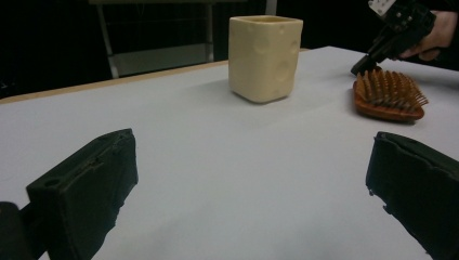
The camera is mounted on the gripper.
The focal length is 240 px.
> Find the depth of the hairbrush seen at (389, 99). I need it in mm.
301 mm
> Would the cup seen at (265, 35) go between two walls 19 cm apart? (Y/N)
Y
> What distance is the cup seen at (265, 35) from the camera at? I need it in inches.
11.5 in
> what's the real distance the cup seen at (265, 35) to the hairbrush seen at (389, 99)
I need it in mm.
179 mm
